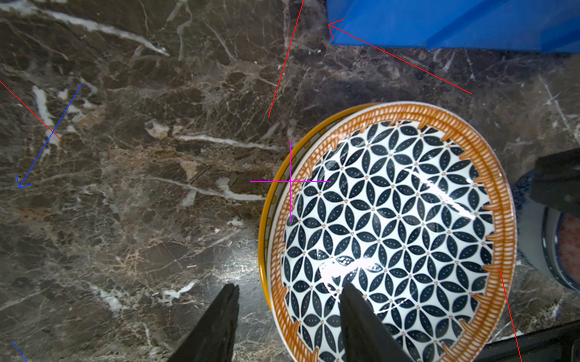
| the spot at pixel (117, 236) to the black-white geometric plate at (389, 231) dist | 22.1 cm |
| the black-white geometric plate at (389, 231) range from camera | 17.7 cm |
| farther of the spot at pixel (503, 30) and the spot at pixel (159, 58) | The spot at pixel (503, 30) |
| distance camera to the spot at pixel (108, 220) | 15.6 cm |
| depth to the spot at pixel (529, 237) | 18.6 cm |
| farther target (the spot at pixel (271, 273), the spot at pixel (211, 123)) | The spot at pixel (211, 123) |
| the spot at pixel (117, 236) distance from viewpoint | 15.8 cm |
